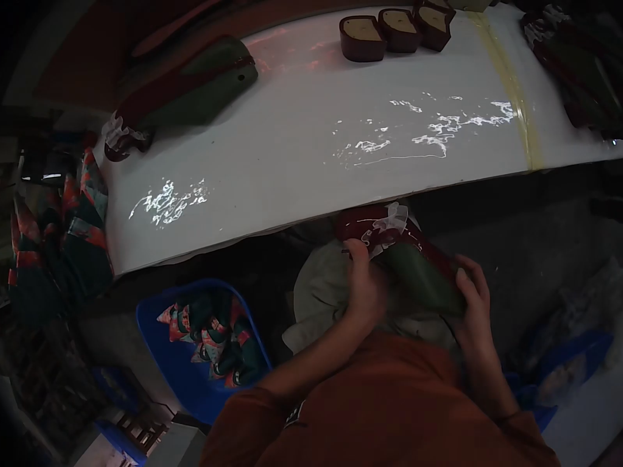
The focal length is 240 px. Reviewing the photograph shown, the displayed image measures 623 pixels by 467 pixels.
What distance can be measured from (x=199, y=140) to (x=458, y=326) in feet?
1.49

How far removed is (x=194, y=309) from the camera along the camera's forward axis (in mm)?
700

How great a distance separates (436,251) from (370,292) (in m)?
0.12

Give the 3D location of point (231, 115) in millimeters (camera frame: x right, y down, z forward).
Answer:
(-104, -149, 266)

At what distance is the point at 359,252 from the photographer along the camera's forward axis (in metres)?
0.28

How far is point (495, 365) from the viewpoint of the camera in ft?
0.79

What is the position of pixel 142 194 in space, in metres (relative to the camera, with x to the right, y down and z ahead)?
(-0.273, -0.065, 0.310)

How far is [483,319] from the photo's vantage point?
262mm

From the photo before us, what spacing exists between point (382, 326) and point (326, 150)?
12.93 inches

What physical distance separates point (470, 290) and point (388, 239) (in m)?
0.15

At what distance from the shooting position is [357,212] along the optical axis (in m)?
0.29

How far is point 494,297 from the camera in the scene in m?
0.92

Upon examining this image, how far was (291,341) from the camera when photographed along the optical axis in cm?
42.9

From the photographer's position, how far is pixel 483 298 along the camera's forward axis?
0.896 ft

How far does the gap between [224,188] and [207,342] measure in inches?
24.25

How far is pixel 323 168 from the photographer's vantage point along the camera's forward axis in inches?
10.33

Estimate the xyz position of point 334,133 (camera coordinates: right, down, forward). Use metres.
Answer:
(0.025, -0.114, 0.254)
